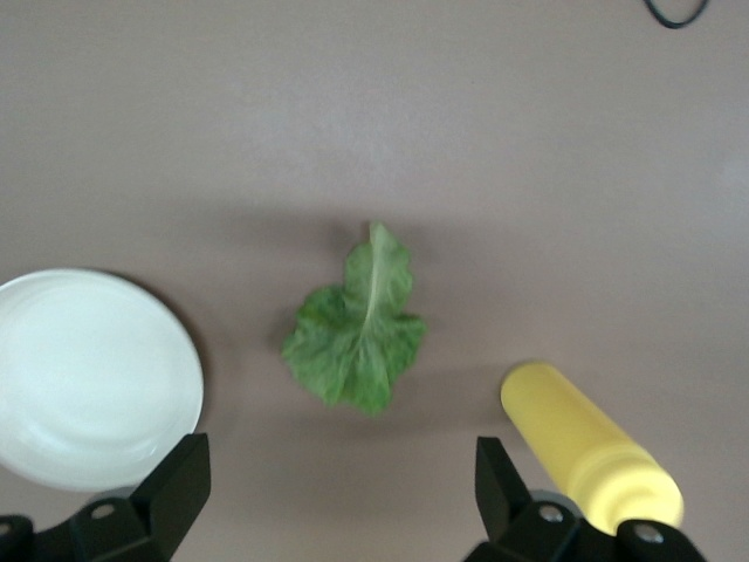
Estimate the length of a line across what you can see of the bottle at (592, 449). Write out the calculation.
Actual size ≈ 5.9 cm
Edge pixels: (556, 483), (617, 426)
Apparent size = √((617 − 556)² + (483 − 426)²) = 83 px
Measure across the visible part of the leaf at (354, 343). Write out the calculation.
Actual size ≈ 13.9 cm
Edge pixels: (312, 392), (412, 277)
Apparent size = √((412 − 312)² + (392 − 277)²) = 152 px
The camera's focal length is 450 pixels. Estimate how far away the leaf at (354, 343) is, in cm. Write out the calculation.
Distance = focal length × actual size ÷ apparent size = 450 × 13.9 ÷ 152 = 41.2 cm
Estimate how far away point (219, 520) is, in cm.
44.9
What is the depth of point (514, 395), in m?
0.410
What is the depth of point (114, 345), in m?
0.394
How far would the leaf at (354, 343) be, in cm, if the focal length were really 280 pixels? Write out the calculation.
Distance = focal length × actual size ÷ apparent size = 280 × 13.9 ÷ 152 = 25.6 cm
